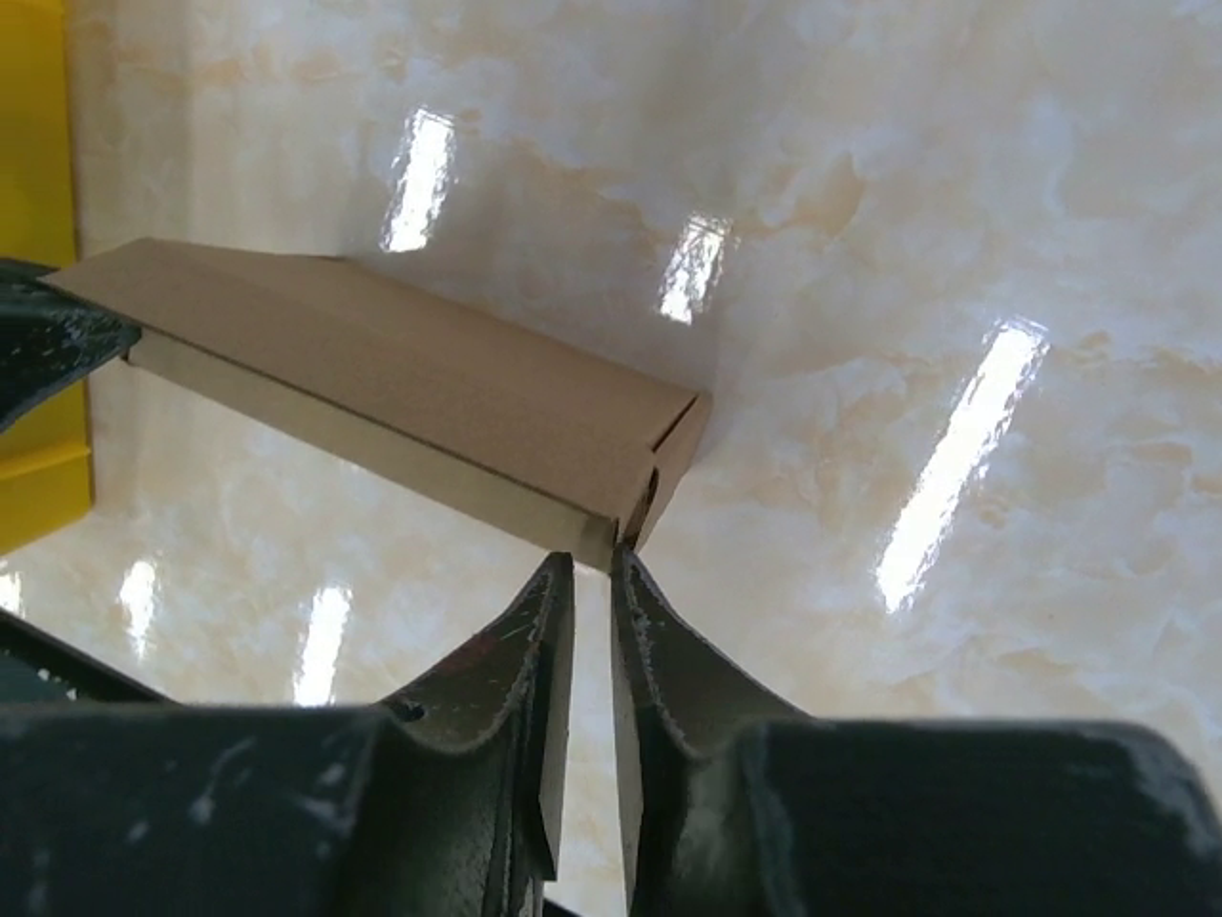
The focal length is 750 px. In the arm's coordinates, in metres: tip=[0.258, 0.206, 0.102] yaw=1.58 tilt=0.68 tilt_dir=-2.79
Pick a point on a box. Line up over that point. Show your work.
Box: pixel (554, 444)
Spot straight below the gripper: (592, 565)
Offset right in the picture ≈ -0.007 m
Offset up in the picture ≈ 0.025 m
Picture right, in the arm's axes = (cos(yaw), sin(yaw)) = (cos(1.58), sin(1.58)) = (-0.009, 1.000)
Picture up, in the arm's axes = (-sin(yaw), cos(yaw)) = (-1.000, -0.009)
Move = offset right * picture right + offset up * picture up = -0.007 * (-0.009, 1.000) + 0.025 * (-1.000, -0.009) = (-0.025, -0.007) m
Target = tip + move = (0.258, 0.206) + (-0.025, -0.007) = (0.233, 0.199) m
Length of the move = sqrt((-0.025)^2 + (-0.007)^2) = 0.026 m
Lined up already (within 0.02 m)? 0.026 >= 0.02, so no
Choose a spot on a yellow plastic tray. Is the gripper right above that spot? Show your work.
Yellow plastic tray: pixel (44, 447)
Spot straight below the gripper: (592, 565)
Offset right in the picture ≈ -0.228 m
Offset up in the picture ≈ -0.004 m
Picture right, in the arm's axes = (cos(yaw), sin(yaw)) = (cos(1.58), sin(1.58)) = (-0.009, 1.000)
Picture up, in the arm's axes = (-sin(yaw), cos(yaw)) = (-1.000, -0.009)
Move = offset right * picture right + offset up * picture up = -0.228 * (-0.009, 1.000) + (-0.004) * (-1.000, -0.009) = (0.006, -0.228) m
Target = tip + move = (0.258, 0.206) + (0.006, -0.228) = (0.264, -0.022) m
Length of the move = sqrt(0.006^2 + (-0.228)^2) = 0.228 m
Lined up (within 0.02 m)? 0.228 >= 0.02, so no
